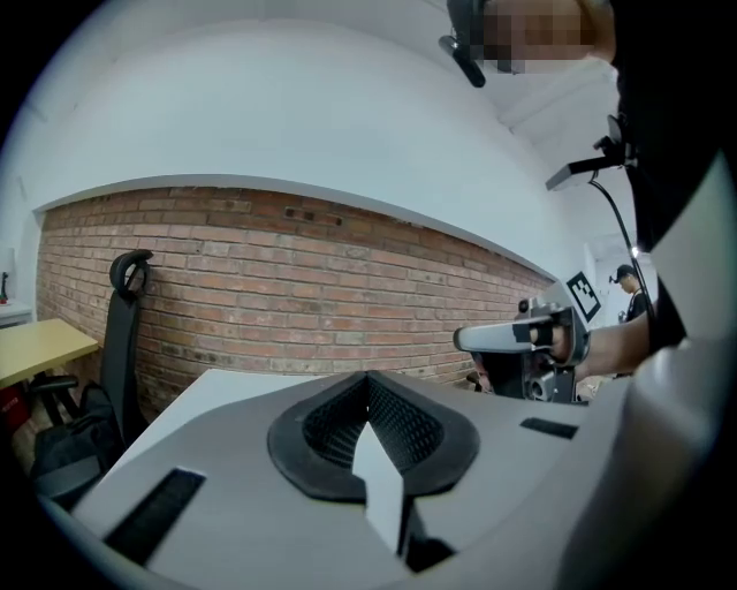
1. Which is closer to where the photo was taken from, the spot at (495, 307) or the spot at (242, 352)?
spot at (242, 352)
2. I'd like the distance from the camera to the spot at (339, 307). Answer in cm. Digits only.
68.1
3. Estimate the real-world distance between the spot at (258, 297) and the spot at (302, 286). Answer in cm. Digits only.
16.9
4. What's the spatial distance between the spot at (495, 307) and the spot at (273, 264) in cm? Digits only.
132.5
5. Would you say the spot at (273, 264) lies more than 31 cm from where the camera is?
yes
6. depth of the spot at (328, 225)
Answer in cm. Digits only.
66.1
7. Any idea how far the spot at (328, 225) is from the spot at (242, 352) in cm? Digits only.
59.7
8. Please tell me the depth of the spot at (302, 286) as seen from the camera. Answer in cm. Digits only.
63.3
